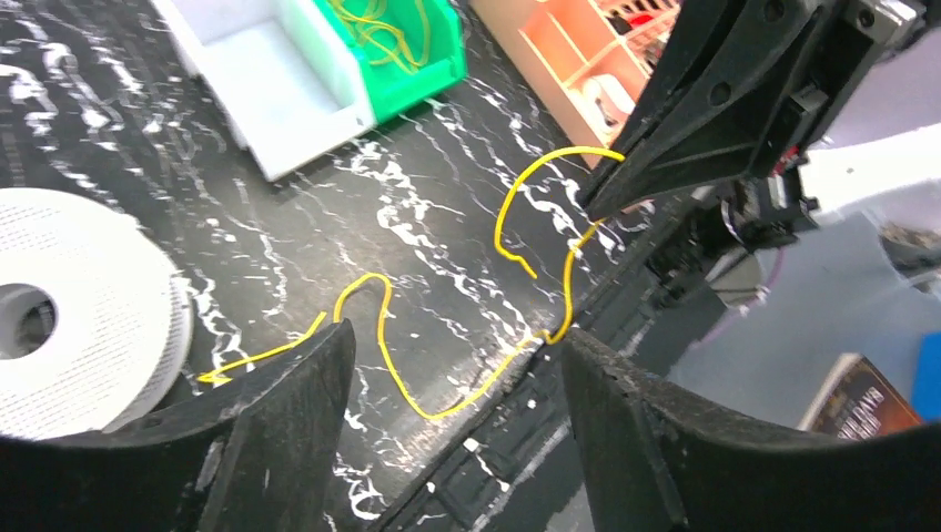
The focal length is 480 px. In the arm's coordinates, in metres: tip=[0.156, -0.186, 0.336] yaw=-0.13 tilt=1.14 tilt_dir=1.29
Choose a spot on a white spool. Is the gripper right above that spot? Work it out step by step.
White spool: at (80, 261)
Spot straight below the gripper: (351, 369)
Gap right in the picture ≈ -0.206 m
Gap up in the picture ≈ 0.071 m
Picture right, in the arm's axes = (cos(yaw), sin(yaw)) = (cos(-0.13), sin(-0.13)) = (0.992, -0.130)
Picture up, in the arm's axes = (-sin(yaw), cos(yaw)) = (0.130, 0.992)
Move = gap right × picture right + gap up × picture up = -0.206 × (0.992, -0.130) + 0.071 × (0.130, 0.992) = (-0.195, 0.097) m
Goal = tip + move = (0.156, -0.186) + (-0.195, 0.097) = (-0.039, -0.089) m
Length of the move = √((-0.195)² + 0.097²) = 0.218 m
Lined up (within 0.02 m)? 0.218 ≥ 0.02, so no
